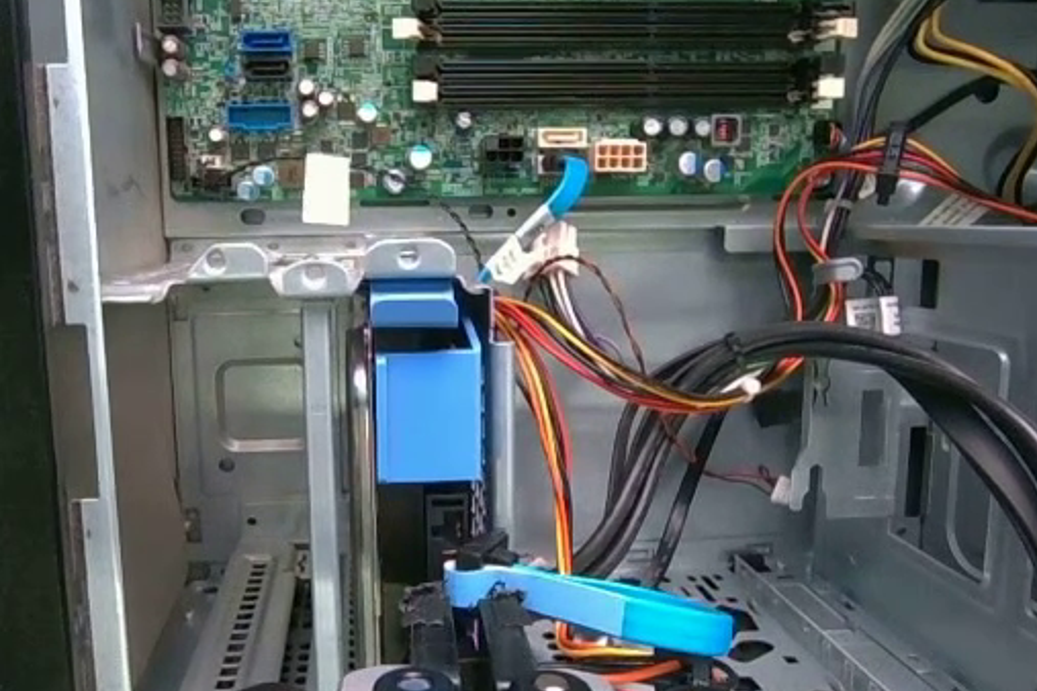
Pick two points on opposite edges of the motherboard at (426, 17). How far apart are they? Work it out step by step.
True size ≈ 23.5 cm
Edges: (156, 17), (841, 17)
Size in the image = 841 − 156 = 685 px
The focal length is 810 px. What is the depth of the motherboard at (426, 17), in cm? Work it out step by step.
Distance = focal length × true size ÷ size in the image = 810 × 23.5 ÷ 685 = 27.8 cm
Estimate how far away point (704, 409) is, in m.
0.261
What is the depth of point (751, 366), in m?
0.267
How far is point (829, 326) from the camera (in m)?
0.247
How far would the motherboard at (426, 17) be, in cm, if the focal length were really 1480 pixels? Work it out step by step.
Distance = focal length × true size ÷ size in the image = 1480 × 23.5 ÷ 685 = 50.8 cm
